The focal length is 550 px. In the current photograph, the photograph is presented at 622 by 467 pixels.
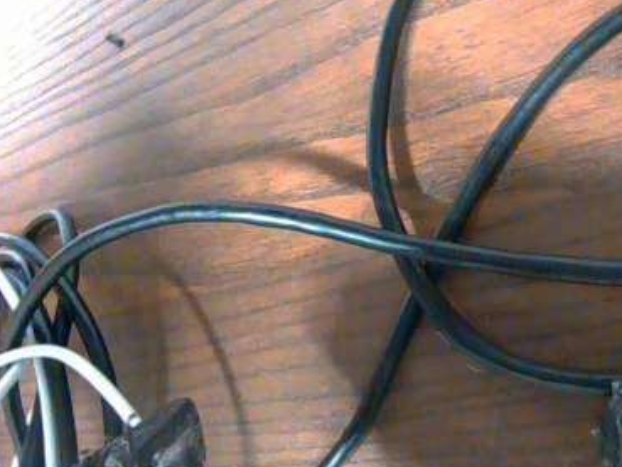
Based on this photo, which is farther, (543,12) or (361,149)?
(361,149)

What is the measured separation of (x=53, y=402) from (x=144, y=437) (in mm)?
73

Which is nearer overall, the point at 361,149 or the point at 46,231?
the point at 361,149

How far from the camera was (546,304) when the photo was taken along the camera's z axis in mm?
99

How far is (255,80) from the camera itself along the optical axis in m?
0.158

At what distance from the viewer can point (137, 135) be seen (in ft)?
0.618

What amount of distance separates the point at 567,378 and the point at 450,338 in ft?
0.077

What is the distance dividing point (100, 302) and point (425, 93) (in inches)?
4.90

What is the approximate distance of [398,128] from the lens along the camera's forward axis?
12.6 centimetres

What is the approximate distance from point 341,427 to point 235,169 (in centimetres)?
7.6

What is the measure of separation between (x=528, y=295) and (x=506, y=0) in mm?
63

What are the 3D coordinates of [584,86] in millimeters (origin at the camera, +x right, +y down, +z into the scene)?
(53, -29, 100)

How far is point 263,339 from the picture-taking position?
0.141 metres

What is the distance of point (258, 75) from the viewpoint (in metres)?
0.157

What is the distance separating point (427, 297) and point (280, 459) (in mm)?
56

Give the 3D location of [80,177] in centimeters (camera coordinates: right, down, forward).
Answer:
(-7.9, -1.9, 20.5)

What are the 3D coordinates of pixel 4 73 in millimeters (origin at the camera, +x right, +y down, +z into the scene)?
(-128, -67, 254)

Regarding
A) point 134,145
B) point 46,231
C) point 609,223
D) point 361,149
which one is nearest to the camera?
point 609,223

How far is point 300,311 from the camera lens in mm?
135

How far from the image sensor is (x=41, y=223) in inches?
8.26

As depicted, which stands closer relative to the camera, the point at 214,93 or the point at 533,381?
the point at 533,381

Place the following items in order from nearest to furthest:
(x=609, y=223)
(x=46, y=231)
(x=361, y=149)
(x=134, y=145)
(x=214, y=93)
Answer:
(x=609, y=223)
(x=361, y=149)
(x=214, y=93)
(x=134, y=145)
(x=46, y=231)

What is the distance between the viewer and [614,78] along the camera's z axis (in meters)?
0.097
